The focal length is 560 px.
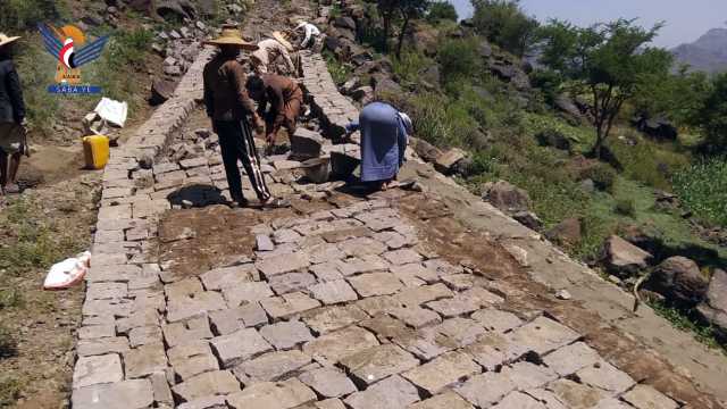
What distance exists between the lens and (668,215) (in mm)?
14219

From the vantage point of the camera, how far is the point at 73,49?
39.9 ft

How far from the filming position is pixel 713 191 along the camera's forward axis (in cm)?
1195

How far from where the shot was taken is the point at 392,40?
21391mm

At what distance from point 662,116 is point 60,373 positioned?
2856 cm

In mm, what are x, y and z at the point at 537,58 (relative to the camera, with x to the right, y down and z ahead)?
(9330, -7810, 30125)

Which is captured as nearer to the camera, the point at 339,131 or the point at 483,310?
the point at 483,310

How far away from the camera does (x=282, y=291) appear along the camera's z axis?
4898mm

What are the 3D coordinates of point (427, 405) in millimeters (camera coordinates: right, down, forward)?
(410, 1282, 3600)

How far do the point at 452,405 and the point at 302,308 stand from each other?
1.55 metres

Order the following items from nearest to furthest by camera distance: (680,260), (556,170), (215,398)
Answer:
(215,398) → (680,260) → (556,170)

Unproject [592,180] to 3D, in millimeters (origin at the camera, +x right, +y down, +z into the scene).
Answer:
(6495, -693, 15977)

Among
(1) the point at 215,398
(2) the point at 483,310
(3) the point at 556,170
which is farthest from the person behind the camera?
(3) the point at 556,170

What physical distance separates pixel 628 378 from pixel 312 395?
2.31m

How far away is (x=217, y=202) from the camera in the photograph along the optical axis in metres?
6.76

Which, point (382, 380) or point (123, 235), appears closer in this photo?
point (382, 380)

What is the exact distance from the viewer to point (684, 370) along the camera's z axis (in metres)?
4.38

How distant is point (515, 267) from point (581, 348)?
1434 mm

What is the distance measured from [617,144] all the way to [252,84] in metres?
18.0

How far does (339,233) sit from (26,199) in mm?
4082

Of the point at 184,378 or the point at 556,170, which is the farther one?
the point at 556,170

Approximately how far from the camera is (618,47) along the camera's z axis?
2116 cm

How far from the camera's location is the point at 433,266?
548cm
